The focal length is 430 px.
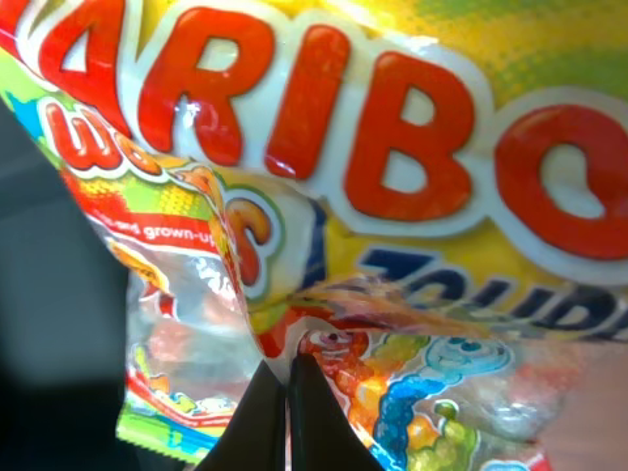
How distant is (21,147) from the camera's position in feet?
0.672

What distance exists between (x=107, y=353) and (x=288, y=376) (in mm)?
265

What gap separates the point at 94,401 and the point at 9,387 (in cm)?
8.1

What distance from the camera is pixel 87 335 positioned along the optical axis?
29.9 centimetres

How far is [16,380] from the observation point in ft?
1.041

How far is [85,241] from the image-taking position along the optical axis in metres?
0.290

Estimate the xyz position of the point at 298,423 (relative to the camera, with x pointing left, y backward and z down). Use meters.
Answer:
(0.002, -0.064, 0.028)

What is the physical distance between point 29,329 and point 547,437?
35.9cm

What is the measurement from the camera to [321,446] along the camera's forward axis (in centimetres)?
5.8

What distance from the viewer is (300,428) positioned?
62mm

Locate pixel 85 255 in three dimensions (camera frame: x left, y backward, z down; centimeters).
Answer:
(16.4, -29.2, 1.5)

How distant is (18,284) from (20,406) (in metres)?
0.098

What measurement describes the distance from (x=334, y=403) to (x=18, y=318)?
34.0cm

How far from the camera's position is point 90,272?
29.2 cm

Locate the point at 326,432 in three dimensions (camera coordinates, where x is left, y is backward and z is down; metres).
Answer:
(-0.002, -0.061, 0.028)

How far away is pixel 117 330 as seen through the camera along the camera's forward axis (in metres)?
0.293

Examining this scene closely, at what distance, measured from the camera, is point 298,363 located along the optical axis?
3.41 inches

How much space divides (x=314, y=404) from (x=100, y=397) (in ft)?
0.963
